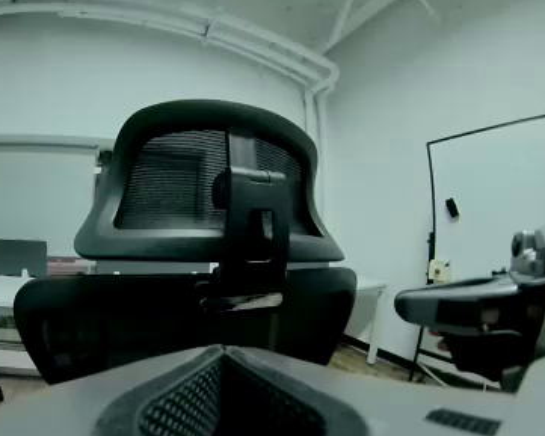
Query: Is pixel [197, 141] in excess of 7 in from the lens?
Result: yes
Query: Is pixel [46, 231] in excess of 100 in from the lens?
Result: no
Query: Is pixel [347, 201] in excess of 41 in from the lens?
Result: yes
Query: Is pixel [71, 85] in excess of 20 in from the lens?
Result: yes
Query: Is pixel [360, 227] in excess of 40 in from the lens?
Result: yes
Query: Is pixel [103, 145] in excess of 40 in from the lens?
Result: yes
